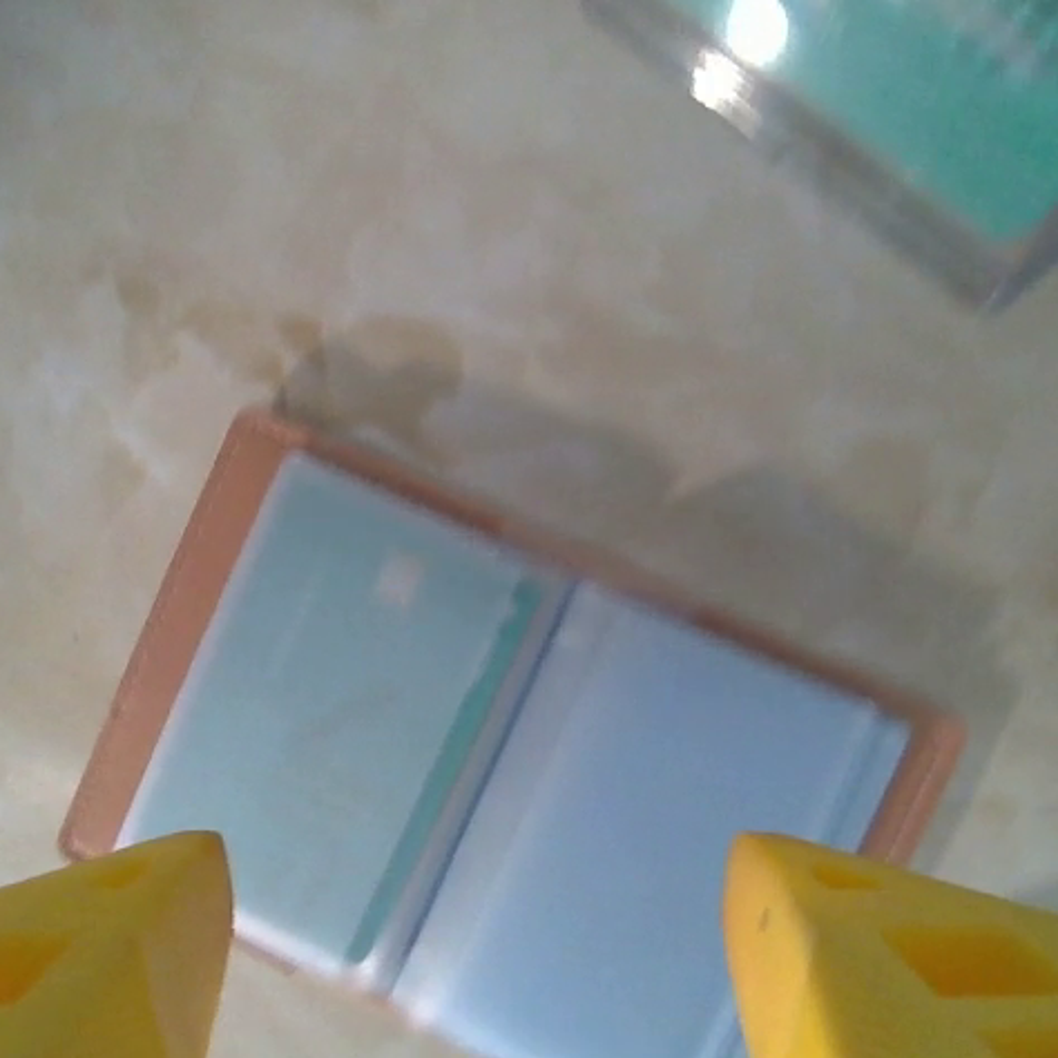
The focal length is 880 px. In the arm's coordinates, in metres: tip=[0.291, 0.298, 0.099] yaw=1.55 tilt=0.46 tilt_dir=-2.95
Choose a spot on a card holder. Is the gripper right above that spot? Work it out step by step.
Card holder: at (652, 826)
Going straight down, the gripper lands at: (517, 724)
Gap right in the image: about 0.026 m
Gap up in the image: about -0.020 m
Image right, in the arm's axes = (cos(yaw), sin(yaw)) = (cos(1.55), sin(1.55)) = (0.021, 1.000)
Image up, in the arm's axes = (-sin(yaw), cos(yaw)) = (-1.000, 0.021)
Move = gap right * image right + gap up * image up = 0.026 * (0.021, 1.000) + (-0.020) * (-1.000, 0.021) = (0.021, 0.026) m
Target = tip + move = (0.291, 0.298) + (0.021, 0.026) = (0.312, 0.324) m
Distance to move = sqrt(0.021^2 + 0.026^2) = 0.033 m
Lined up (within 0.02 m)? 0.033 >= 0.02, so no
